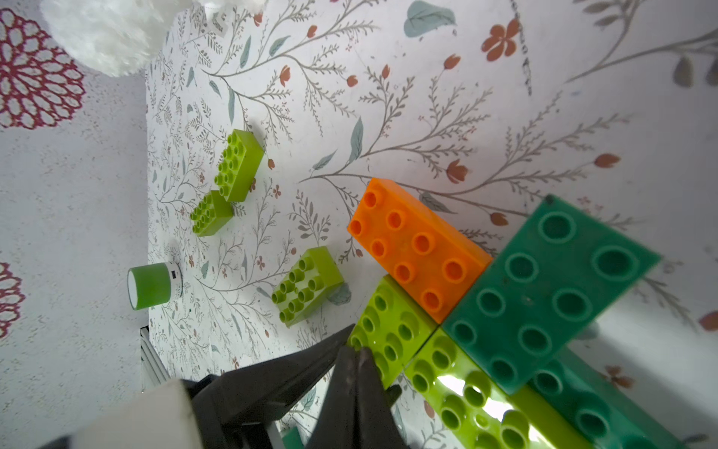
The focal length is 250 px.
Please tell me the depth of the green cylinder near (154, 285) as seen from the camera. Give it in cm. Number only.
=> 38.1
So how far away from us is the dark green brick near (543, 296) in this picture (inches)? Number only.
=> 2.9
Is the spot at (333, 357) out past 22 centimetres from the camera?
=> no
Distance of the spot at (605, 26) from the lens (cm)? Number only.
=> 10.0
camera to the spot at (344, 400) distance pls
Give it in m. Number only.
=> 0.068
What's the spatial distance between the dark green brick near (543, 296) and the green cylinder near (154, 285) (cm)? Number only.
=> 48.1
